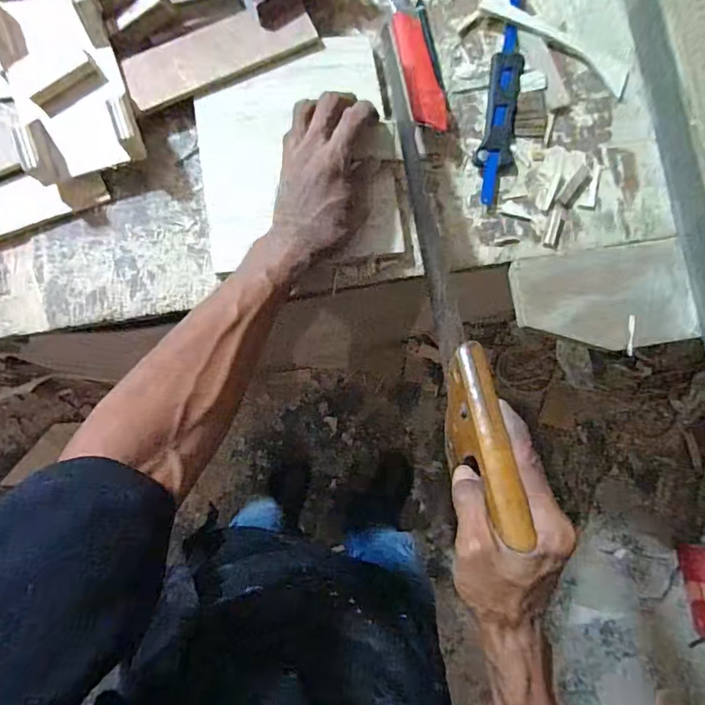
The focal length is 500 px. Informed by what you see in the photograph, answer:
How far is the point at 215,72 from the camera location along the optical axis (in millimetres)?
460

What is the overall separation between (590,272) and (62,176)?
0.500 meters

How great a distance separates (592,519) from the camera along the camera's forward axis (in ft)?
4.463

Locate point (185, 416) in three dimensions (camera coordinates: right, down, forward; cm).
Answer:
(-10.4, 4.0, 31.2)

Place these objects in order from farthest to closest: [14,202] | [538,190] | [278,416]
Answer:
1. [278,416]
2. [538,190]
3. [14,202]

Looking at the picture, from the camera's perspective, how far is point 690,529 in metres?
1.318

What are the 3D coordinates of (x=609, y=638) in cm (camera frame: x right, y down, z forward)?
(67.0, 75.0, 132.3)

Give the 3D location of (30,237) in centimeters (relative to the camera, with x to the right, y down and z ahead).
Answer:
(-29.3, -10.4, 45.5)

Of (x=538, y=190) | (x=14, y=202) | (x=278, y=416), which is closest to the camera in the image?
(x=14, y=202)

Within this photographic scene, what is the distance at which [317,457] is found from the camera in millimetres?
1306

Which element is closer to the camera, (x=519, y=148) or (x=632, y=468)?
(x=519, y=148)

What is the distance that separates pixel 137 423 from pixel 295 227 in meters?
0.198

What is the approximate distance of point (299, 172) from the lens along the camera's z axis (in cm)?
40.7

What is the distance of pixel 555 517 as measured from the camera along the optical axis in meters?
0.311

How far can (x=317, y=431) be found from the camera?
1312 millimetres

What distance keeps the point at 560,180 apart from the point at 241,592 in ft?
1.610

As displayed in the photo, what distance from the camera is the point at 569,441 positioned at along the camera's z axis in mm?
1372

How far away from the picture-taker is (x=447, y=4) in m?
0.513

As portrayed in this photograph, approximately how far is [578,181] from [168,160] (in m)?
0.395

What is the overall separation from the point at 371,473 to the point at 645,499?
738mm

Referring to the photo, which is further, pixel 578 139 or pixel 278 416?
pixel 278 416

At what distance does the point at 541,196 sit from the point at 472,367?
0.796 feet
